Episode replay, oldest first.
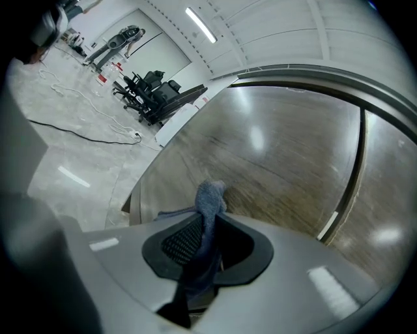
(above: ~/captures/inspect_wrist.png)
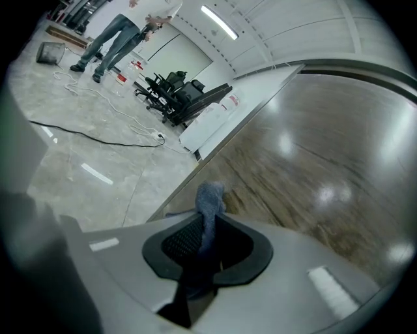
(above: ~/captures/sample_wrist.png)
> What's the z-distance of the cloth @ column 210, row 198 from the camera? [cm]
9.9 centimetres
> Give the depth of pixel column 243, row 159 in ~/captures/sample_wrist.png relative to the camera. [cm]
12.5 centimetres
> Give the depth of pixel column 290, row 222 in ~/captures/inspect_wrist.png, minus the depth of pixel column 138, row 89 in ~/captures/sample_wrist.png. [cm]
-142.0 centimetres
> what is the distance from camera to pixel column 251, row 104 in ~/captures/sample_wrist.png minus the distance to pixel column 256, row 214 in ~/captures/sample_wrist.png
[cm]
111.8 centimetres
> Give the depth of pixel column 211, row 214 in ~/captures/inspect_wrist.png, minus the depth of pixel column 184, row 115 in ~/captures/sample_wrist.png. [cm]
-191.7 centimetres
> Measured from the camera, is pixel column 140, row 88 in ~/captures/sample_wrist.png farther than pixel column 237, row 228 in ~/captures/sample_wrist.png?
yes
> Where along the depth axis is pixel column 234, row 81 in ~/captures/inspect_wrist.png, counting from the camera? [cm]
29.1 centimetres
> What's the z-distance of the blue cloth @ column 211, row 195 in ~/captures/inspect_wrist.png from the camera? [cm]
10.2 centimetres
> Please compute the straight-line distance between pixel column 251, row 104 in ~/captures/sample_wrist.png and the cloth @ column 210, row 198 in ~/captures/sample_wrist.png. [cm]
152.9 centimetres
